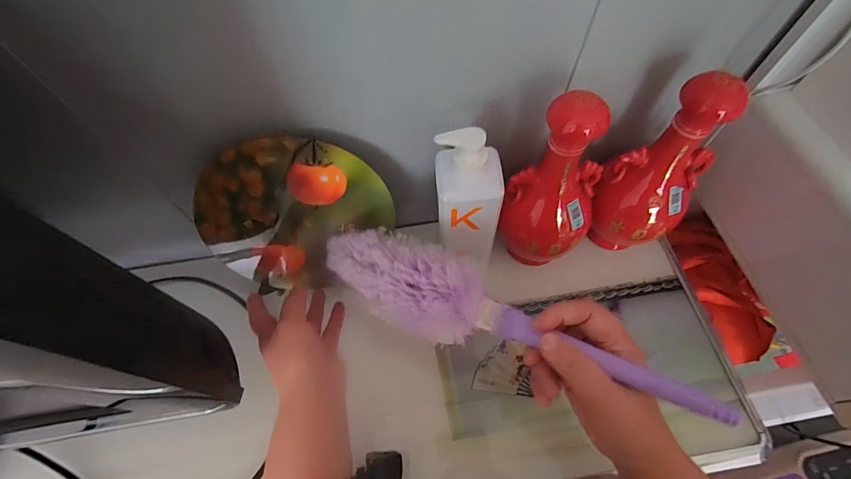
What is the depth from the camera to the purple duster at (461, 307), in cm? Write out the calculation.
Edges: (346, 233), (729, 424)
Physical size parallel to the image plane ≈ 35.6 cm
Apparent size = √((729 − 346)² + (424 − 233)²) = 428 px
Focal length ≈ 380 px
Depth = focal length × physical size ÷ apparent size = 380 × 35.6 ÷ 428 = 31.6 cm
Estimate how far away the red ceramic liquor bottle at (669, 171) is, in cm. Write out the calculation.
Edges: (713, 70), (609, 250)
Physical size parallel to the image plane ≈ 20.9 cm
Apparent size = √((713 − 609)² + (250 − 70)²) = 208 px
Depth = focal length × physical size ÷ apparent size = 380 × 20.9 ÷ 208 = 38.2 cm
